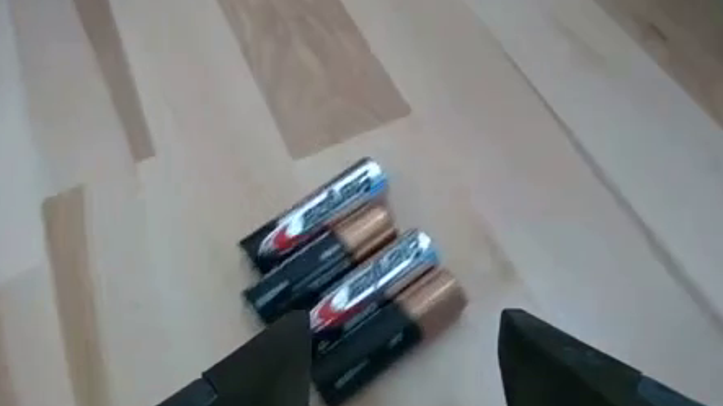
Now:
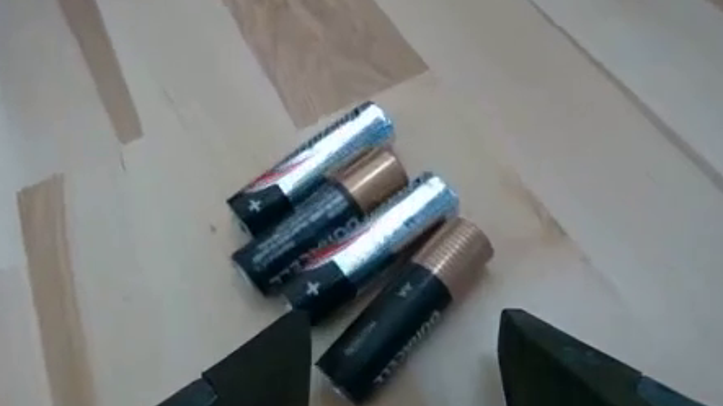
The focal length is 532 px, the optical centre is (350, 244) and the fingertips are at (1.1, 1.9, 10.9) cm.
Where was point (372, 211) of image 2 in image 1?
[366, 259]
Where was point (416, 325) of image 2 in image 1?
[394, 357]
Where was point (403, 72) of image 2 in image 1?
[390, 114]
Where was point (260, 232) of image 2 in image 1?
[268, 273]
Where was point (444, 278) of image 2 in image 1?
[422, 317]
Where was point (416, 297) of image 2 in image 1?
[396, 333]
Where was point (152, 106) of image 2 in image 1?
[164, 128]
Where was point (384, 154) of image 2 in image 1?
[378, 208]
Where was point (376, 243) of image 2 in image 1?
[368, 290]
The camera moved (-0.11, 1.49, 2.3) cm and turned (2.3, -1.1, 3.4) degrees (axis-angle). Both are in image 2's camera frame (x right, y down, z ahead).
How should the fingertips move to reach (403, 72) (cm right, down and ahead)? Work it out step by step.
In image 1: (390, 114)
Lens distortion: small
Without the rotation = (390, 114) rotated by (-2.3, 1.1, -3.4) degrees = (393, 134)
Shift in y = 134 − 72 = 62 px
Pixels from centre = 134 − 244 = -110 px
Depth = (focal length × move down − pixels from centre × move ahead) / shift = (532 × 1.49 − (-110) × 2.3) / 62 = (792.68 − (-253)) / 62 = 1045.68 / 62 = 16.9 cm
Right of the camera = (x − centre x) × depth / focal length = (403 − 350) × 16.9 / 532 = 1.7 cm
Down from the camera = (y − centre y) × depth / focal length = (72 − 244) × 16.9 / 532 = -5.5 cm
Offset = (right, down, depth) − fingertips = (1.7, -5.5, 16.9) − (1.1, 1.9, 10.9) = (0.6, -7.4, 6.0) cm
Is that point where the fingertips would close? no
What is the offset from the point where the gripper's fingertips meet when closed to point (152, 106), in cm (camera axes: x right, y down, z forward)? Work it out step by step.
In image 1: (164, 128)
Lens distortion: small
Without the rotation = (164, 128) rotated by (-2.3, 1.1, -3.4) degrees = (171, 162)
Shift in y = 162 − 106 = 56 px
Pixels from centre = 162 − 244 = -82 px
Depth = (focal length × move down − pixels from centre × move ahead) / shift = (532 × 1.49 − (-82) × 2.3) / 56 = (792.68 − (-188.6)) / 56 = 981.28 / 56 = 17.5 cm
Right of the camera = (x − centre x) × depth / focal length = (152 − 350) × 17.5 / 532 = -6.5 cm
Down from the camera = (y − centre y) × depth / focal length = (106 − 244) × 17.5 / 532 = -4.5 cm
Offset = (right, down, depth) − fingertips = (-6.5, -4.5, 17.5) − (1.1, 1.9, 10.9) = (-7.6, -6.4, 6.6) cm
Is that point where the fingertips would close? no
